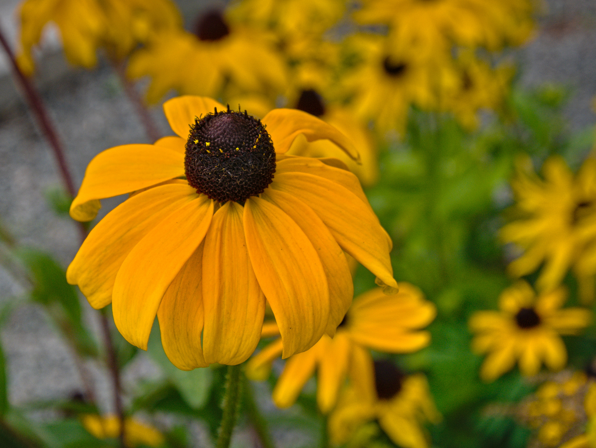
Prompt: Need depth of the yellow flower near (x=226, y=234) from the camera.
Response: 7 inches.

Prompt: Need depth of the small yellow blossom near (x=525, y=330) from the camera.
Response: 12 inches.

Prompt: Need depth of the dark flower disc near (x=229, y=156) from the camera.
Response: 7 inches.

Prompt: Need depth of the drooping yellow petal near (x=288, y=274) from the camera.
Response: 6 inches.

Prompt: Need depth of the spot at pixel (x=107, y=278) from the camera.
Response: 7 inches.

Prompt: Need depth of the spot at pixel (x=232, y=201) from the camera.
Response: 7 inches.

